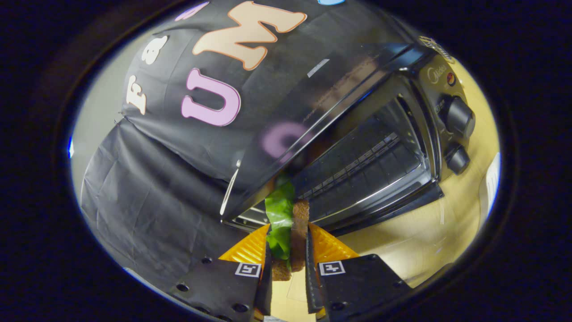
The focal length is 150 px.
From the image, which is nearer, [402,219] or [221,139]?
[402,219]

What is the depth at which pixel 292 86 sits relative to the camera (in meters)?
0.468

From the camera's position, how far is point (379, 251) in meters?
0.157

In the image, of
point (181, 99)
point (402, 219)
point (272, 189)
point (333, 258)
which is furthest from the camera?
point (181, 99)

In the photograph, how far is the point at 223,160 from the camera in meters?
0.804

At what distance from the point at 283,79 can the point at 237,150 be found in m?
0.480

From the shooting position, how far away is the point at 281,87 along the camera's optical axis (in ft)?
1.566

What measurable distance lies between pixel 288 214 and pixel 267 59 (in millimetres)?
549

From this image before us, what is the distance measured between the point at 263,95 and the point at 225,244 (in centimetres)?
92.2

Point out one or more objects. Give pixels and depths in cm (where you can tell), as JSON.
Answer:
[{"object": "oven", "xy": [375, 147]}, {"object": "dropped door", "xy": [380, 214], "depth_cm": 18.3}, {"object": "food", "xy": [286, 223], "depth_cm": 11.4}]

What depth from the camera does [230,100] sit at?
1.708ft

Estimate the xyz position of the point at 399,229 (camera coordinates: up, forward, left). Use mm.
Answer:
(-106, 152, -164)

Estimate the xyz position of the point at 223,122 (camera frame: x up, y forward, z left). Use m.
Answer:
(0.242, 0.616, 0.314)

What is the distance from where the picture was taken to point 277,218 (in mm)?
118

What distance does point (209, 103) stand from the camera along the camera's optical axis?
523 mm

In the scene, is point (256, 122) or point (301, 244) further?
point (256, 122)

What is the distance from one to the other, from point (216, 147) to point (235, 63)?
51.2cm

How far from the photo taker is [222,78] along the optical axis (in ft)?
1.400
